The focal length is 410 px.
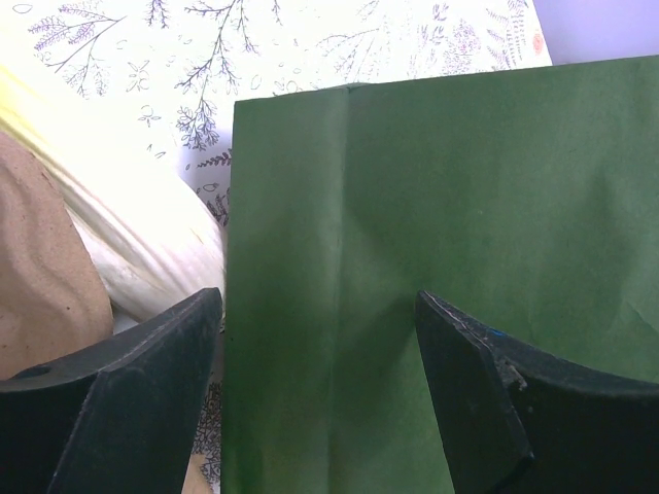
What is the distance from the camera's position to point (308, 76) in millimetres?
263

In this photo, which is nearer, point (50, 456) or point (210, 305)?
point (50, 456)

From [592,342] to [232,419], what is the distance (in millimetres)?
142

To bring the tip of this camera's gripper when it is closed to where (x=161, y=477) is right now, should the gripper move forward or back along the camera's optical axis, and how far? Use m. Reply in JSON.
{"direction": "back", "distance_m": 0.053}

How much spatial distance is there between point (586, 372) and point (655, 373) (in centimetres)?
9.0

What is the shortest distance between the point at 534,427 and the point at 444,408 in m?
0.051

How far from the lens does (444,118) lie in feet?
0.505

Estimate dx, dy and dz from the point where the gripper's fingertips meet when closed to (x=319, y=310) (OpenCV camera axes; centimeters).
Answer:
(0.1, 0.6, 1.1)

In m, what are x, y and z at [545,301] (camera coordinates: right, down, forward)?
(0.080, 0.018, 0.143)

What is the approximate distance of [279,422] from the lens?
0.544 feet

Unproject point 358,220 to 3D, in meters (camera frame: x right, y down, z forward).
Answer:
(0.015, -0.012, 0.159)

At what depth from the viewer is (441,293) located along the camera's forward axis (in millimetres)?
152

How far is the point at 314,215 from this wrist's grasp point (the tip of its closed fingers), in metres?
0.034

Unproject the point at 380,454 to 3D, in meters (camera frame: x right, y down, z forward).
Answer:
(0.023, 0.078, 0.154)

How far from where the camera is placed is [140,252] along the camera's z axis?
0.160m

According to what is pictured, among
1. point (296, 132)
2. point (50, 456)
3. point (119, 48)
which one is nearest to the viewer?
point (50, 456)

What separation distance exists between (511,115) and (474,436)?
4.55 inches

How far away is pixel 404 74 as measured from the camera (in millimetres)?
330

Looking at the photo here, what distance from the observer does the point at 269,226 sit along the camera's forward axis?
16.5 cm

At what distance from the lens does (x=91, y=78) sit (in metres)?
0.179

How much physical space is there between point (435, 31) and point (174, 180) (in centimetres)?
29.4

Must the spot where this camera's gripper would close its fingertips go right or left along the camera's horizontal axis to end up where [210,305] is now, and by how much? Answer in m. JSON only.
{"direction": "left", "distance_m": 0.037}

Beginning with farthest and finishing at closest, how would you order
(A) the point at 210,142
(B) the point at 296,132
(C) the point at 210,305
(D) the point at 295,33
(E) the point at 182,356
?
(D) the point at 295,33, (A) the point at 210,142, (B) the point at 296,132, (C) the point at 210,305, (E) the point at 182,356

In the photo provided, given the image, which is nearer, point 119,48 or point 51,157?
point 51,157

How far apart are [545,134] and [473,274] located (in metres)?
0.058

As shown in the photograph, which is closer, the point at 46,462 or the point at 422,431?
the point at 46,462

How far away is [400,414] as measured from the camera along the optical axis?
0.499ft
